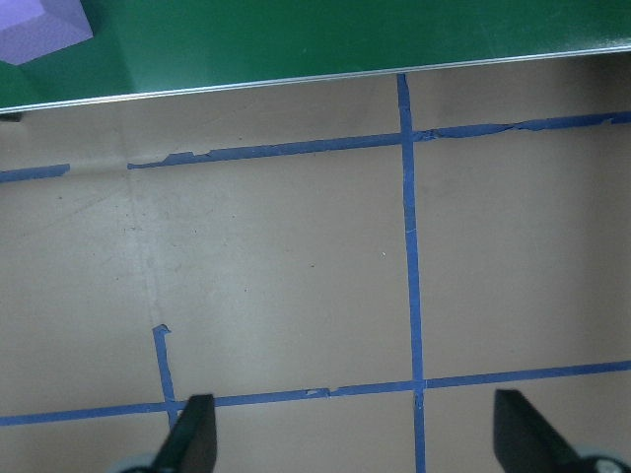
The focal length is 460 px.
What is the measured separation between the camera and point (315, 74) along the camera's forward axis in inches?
12.67

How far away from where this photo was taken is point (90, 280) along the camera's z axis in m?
0.431

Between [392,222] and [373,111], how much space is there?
3.99 inches

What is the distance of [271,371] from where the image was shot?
0.451 metres

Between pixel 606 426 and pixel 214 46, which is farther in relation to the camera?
pixel 606 426

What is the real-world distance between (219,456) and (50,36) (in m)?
0.404

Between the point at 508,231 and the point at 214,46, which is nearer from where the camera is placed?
the point at 214,46

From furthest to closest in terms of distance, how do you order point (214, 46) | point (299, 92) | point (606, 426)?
point (606, 426) → point (299, 92) → point (214, 46)

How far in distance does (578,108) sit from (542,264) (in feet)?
0.475

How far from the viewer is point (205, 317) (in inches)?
17.32

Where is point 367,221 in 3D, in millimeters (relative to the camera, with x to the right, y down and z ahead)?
(44, -14, 423)

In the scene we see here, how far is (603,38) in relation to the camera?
32.3 centimetres

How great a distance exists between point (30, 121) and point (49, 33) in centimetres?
13.5

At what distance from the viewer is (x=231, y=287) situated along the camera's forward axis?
434mm

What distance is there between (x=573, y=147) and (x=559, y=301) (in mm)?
146

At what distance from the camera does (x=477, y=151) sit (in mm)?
412

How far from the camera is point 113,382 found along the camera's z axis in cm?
45.2

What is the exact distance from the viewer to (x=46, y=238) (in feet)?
1.388

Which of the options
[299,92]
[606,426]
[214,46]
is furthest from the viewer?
[606,426]

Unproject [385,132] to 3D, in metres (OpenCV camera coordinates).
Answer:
(0.059, -0.093, 0.408)

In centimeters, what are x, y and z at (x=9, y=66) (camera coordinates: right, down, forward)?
(-22.0, -12.0, 32.1)

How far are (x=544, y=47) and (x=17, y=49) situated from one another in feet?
1.194
